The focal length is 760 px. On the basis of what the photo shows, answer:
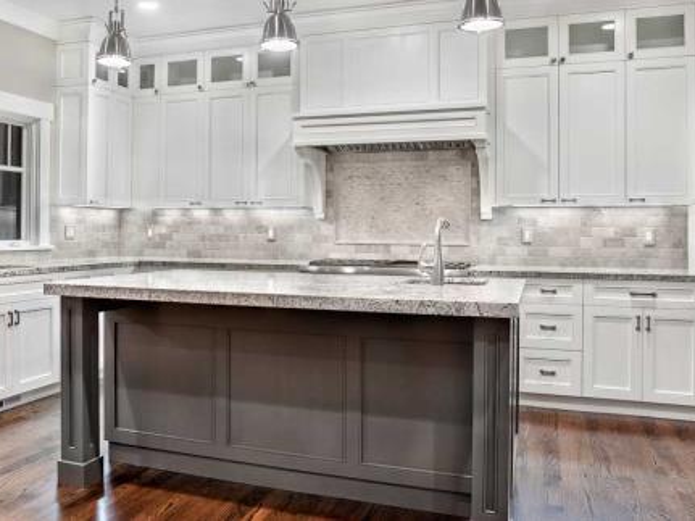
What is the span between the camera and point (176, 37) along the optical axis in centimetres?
600

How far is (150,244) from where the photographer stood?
6.55m

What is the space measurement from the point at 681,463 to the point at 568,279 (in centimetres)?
141

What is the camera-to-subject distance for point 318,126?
214 inches

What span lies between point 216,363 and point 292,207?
9.20 feet

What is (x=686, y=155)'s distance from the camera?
5022 millimetres

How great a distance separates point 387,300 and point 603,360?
9.46 feet

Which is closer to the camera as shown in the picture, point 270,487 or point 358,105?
point 270,487

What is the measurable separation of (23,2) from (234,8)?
146cm

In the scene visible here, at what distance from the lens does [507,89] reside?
5.30 metres

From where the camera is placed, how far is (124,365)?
3377mm

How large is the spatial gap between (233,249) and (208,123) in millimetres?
1064

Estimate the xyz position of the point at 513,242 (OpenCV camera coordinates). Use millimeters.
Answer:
(1177, -128, 5626)

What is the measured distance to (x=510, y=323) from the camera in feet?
8.71

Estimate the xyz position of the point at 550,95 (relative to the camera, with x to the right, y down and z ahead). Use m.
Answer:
(1.33, -1.09, 5.22)

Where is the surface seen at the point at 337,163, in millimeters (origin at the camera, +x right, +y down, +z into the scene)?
(-85, -749, 5934)

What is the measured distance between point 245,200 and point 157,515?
133 inches

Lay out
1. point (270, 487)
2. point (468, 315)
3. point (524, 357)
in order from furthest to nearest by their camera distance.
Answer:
1. point (524, 357)
2. point (270, 487)
3. point (468, 315)

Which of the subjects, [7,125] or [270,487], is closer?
[270,487]

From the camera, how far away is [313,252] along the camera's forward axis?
6.12m

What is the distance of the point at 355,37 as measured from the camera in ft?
17.7

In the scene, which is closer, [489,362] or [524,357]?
[489,362]

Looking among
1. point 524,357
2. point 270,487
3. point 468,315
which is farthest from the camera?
point 524,357
